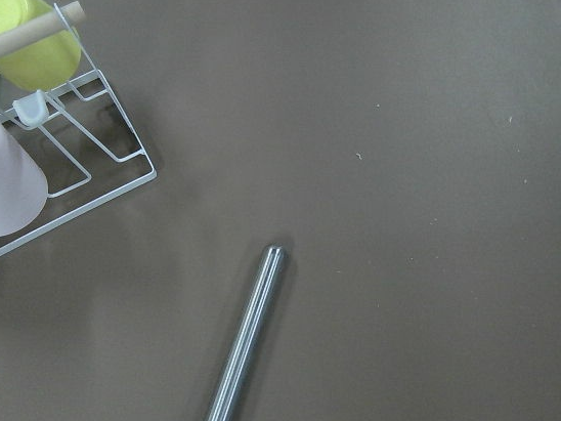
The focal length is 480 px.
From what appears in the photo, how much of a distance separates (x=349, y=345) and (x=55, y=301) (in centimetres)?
27.7

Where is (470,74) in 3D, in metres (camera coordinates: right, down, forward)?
(0.215, -0.154, 0.537)

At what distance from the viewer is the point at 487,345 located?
0.46 m

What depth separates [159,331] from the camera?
44.2 cm

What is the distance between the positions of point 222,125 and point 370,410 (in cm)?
31.4

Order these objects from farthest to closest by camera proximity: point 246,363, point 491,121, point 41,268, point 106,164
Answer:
point 491,121 → point 106,164 → point 41,268 → point 246,363

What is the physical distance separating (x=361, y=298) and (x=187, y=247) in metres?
0.18

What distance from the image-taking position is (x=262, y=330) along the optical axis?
44.7cm

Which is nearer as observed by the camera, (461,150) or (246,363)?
(246,363)

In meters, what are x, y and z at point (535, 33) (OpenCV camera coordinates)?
(0.300, -0.209, 0.558)

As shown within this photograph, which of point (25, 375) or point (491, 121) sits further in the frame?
point (491, 121)

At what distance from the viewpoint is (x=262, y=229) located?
0.47 m

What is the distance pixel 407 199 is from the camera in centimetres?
49.2

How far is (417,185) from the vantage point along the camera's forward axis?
0.50m

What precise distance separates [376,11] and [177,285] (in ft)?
1.25

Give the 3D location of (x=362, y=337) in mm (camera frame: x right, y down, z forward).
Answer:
(78, 120, 451)

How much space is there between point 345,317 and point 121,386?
0.702ft

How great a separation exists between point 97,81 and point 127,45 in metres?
0.05

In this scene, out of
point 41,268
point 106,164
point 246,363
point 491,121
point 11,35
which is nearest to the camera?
point 11,35

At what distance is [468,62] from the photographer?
54.1 centimetres

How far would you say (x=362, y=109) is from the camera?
0.52 meters

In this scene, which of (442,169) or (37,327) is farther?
(442,169)

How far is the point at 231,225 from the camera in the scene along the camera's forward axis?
47.3 cm
